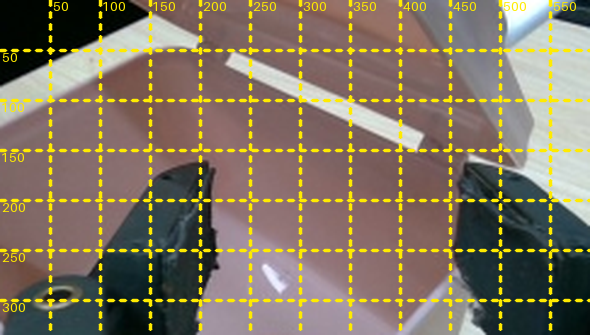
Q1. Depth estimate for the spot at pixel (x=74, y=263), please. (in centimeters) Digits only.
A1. 30.6

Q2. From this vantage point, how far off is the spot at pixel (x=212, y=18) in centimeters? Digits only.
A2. 27.8

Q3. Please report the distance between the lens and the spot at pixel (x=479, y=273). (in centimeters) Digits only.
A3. 9.0

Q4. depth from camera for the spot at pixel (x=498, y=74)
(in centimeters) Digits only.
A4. 12.2

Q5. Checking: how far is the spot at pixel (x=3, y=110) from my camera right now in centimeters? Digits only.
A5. 50.4

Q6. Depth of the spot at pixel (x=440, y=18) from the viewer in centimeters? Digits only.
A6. 8.9

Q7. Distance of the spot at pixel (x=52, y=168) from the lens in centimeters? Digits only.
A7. 28.0

